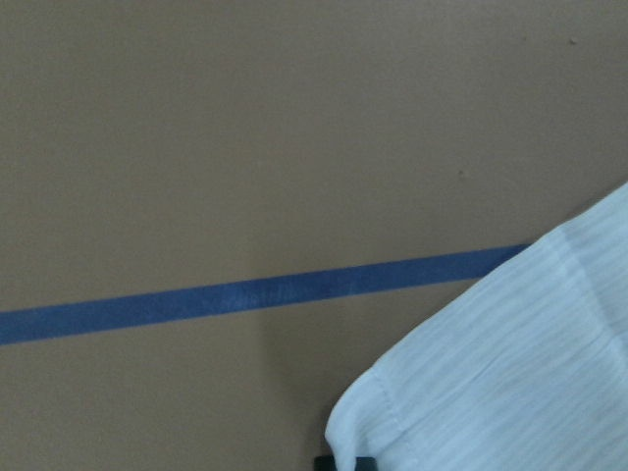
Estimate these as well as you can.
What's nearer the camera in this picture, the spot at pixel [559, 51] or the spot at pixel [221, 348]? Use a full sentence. Between the spot at pixel [221, 348] and the spot at pixel [559, 51], the nearer to the camera turns out to be the spot at pixel [221, 348].
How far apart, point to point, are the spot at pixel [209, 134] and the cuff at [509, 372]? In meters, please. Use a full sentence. Between the spot at pixel [209, 134] and the cuff at [509, 372], the distance is 0.136 m.
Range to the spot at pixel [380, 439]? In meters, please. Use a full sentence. The spot at pixel [380, 439] appears at a camera distance of 0.158 m.
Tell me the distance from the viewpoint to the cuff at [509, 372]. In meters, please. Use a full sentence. The cuff at [509, 372] lies at roughly 0.166 m from the camera.
